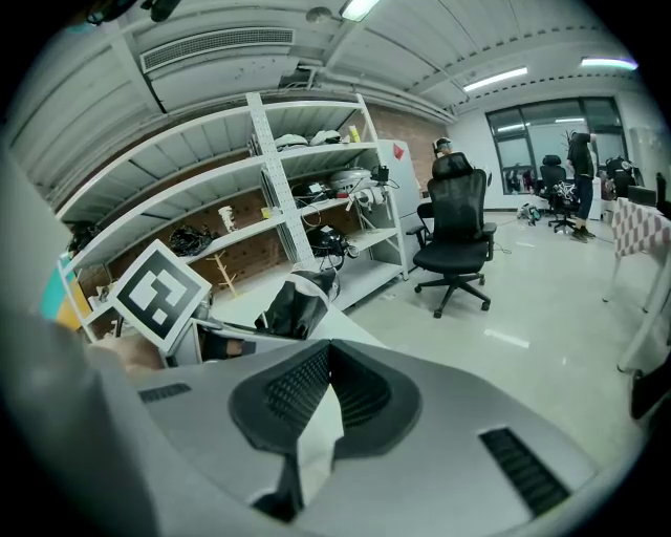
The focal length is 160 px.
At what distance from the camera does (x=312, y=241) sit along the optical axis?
134.1cm

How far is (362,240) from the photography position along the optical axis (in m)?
1.44

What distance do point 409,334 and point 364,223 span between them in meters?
1.42

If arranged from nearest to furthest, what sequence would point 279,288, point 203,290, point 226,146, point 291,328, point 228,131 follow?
point 203,290 → point 291,328 → point 279,288 → point 228,131 → point 226,146

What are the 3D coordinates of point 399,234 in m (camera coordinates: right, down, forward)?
(0.681, -0.309, 1.547)

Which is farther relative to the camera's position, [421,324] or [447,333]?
[421,324]

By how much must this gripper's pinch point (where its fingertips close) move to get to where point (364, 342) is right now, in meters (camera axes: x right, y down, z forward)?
(0.054, 0.066, 0.120)

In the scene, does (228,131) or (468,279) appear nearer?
(228,131)

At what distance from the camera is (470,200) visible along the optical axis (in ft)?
3.27

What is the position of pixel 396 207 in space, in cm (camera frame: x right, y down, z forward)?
(65.2, -59.2, 152.3)

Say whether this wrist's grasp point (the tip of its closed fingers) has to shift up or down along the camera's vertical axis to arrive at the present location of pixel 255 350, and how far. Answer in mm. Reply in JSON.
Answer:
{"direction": "down", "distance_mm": 29}

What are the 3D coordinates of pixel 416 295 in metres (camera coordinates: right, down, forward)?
(0.801, 0.297, 1.415)

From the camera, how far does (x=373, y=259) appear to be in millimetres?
2115

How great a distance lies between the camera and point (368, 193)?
1235 mm

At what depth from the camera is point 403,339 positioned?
3.400 ft

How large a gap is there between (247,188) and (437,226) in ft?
6.05

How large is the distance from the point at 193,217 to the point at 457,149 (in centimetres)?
579.0

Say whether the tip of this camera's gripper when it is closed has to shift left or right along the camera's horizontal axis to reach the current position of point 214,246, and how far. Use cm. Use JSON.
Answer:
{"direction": "left", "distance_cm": 73.2}

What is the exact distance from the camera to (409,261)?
172.7cm

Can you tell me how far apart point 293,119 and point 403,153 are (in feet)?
3.97

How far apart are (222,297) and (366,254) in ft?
5.85

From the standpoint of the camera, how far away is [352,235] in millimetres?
1776

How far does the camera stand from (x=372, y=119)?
198.6 cm

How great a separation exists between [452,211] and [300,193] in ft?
4.28

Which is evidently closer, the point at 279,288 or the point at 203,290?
the point at 203,290

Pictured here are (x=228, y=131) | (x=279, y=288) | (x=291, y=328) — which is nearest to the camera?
(x=291, y=328)

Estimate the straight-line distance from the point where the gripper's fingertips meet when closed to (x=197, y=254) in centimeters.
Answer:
105.7
